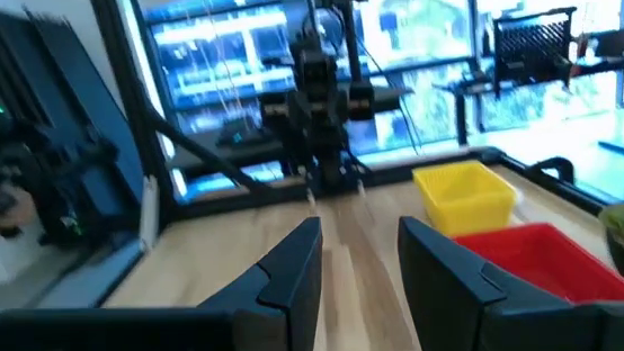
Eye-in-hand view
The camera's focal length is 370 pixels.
Give the depth of the point at (399,27) relative to the camera.
A) 465 centimeters
B) 317 centimeters

B

When you look at this picture and think about how far things are from the camera, which would you say is nearer, the point at (36,34) or the point at (330,279)?
A) the point at (36,34)
B) the point at (330,279)

B

Compute the depth difference, the point at (392,267) minus the point at (508,246).
A) 26 centimeters
B) 48 centimeters
C) 15 centimeters
D) 8 centimeters

D

Would the point at (546,33) be farther from the viewpoint than the point at (401,143)?
A) Yes
B) No

B

